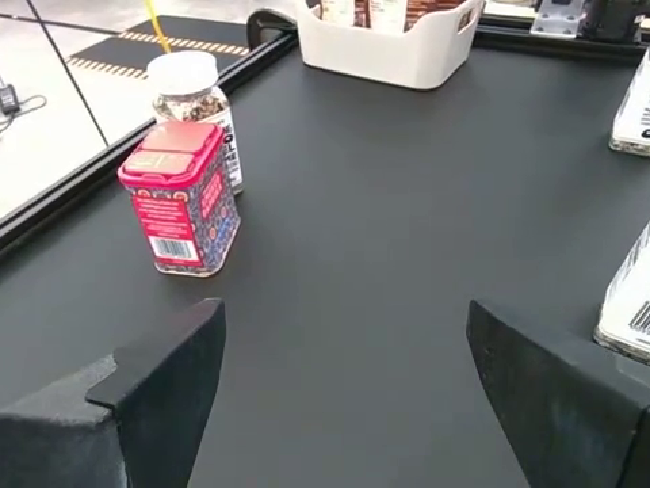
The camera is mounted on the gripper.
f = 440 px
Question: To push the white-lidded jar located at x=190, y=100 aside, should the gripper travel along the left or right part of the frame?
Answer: left

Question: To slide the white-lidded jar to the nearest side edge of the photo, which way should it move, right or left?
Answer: left

